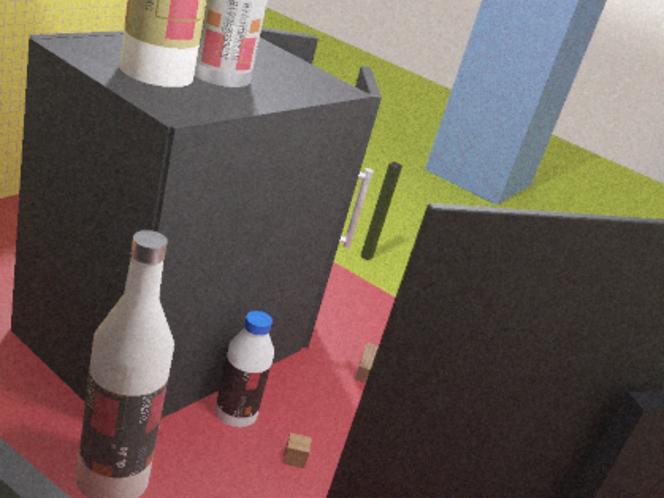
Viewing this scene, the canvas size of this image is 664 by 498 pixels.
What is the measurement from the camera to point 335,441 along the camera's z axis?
1011mm

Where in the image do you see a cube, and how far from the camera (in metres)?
(297,451), 0.946 metres

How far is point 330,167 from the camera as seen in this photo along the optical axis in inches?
38.51

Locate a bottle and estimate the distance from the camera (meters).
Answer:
[246, 371], 0.949 meters

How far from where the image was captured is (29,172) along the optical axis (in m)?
0.920

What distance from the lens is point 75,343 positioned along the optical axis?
945 millimetres

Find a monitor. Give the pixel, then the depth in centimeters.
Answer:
(590, 392), 73.5 centimeters

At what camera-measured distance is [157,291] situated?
29.64 inches

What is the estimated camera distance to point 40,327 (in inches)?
38.90

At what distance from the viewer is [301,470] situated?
95.5 cm

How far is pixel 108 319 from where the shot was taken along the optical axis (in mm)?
764
